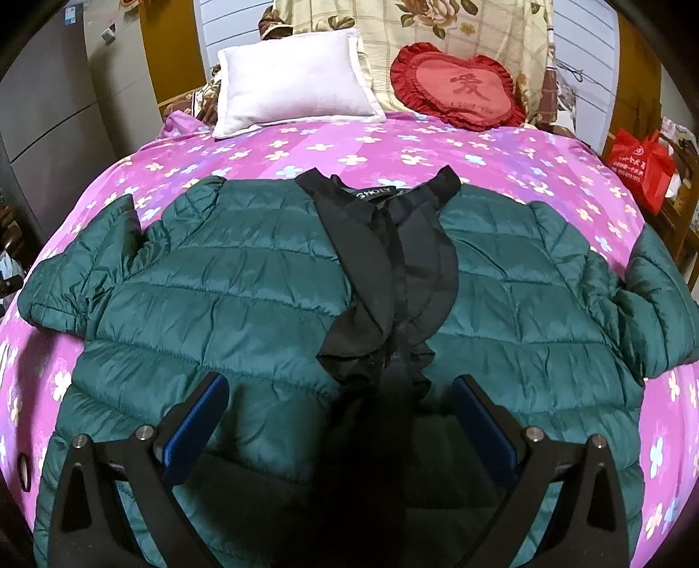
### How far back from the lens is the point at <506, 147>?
0.442 m

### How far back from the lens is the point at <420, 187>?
0.226 m

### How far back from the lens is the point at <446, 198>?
0.228 m

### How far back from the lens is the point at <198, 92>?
0.611 m

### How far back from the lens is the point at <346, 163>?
0.350 m

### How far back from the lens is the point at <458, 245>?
0.195 m

